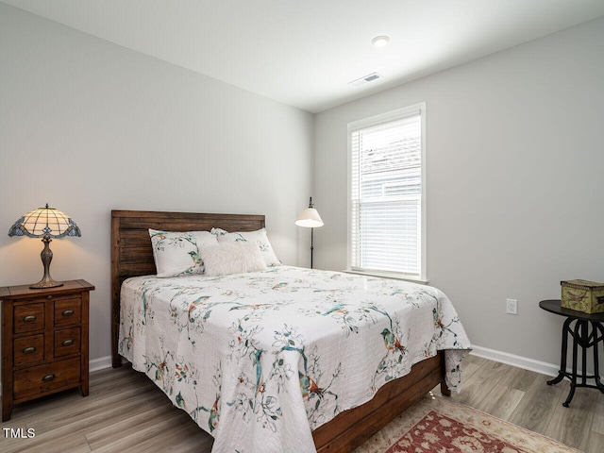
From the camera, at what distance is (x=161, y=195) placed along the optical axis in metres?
3.06

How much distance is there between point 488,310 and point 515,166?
4.15 ft

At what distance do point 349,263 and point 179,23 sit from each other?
116 inches

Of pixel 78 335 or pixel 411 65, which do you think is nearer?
pixel 78 335

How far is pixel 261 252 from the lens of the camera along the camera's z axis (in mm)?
3250

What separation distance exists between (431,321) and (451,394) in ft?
2.13

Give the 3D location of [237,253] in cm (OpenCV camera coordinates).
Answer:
(-56, 23, 289)

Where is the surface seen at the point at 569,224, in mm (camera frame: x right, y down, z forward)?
(2040, -18, 2537)

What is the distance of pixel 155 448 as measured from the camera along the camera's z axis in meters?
1.70

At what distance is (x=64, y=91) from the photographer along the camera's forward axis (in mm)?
2545

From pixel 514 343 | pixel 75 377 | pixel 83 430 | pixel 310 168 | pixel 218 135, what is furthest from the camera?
pixel 310 168

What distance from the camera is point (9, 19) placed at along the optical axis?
91.2 inches

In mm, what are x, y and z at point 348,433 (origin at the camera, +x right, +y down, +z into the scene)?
(219, 970, 1559)

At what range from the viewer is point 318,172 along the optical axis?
14.6ft

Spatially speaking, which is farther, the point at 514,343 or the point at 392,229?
the point at 392,229

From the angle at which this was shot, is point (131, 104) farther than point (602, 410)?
Yes

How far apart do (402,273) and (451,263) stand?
54 cm

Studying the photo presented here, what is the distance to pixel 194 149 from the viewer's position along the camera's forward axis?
10.8 ft

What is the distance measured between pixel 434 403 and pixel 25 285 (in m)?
2.89

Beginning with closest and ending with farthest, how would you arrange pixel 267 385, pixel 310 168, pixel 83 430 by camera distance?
pixel 267 385 → pixel 83 430 → pixel 310 168

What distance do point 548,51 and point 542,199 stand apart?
3.85 ft

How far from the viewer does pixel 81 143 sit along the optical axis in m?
2.62

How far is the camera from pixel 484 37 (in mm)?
2674
